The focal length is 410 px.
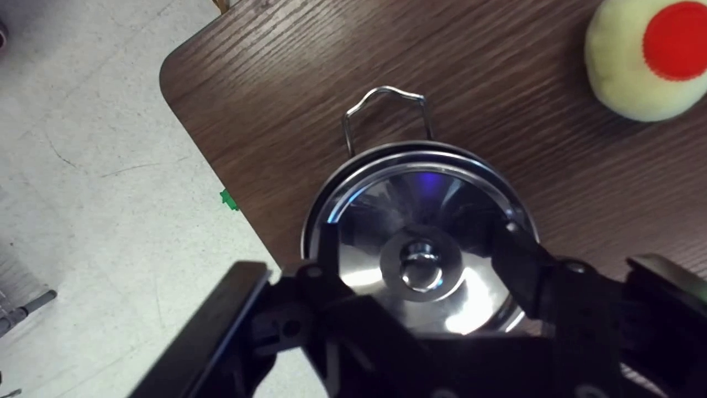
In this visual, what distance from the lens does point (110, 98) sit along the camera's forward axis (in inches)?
36.18

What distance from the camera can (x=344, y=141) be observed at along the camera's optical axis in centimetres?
19.7

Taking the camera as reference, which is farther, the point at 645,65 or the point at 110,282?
the point at 110,282

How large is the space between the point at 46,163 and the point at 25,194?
10.9 centimetres

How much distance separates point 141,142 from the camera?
0.937 metres

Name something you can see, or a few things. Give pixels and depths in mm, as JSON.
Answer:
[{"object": "round metal lid", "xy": [386, 199], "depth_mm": 168}]

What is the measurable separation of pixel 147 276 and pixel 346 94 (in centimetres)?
102.0

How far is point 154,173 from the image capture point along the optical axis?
37.55 inches

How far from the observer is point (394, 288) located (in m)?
0.169

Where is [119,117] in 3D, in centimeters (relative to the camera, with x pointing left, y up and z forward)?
(53.8, 18.9, 92.8)

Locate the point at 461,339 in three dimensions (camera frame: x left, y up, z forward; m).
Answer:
(-0.025, -0.033, 0.096)

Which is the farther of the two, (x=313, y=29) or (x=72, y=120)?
(x=72, y=120)

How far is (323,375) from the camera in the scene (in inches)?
4.20

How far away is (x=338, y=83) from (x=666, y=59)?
0.409 feet

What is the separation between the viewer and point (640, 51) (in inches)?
5.43

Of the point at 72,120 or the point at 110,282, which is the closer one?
the point at 72,120

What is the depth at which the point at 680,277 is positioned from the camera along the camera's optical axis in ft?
0.381

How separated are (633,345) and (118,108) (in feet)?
3.431
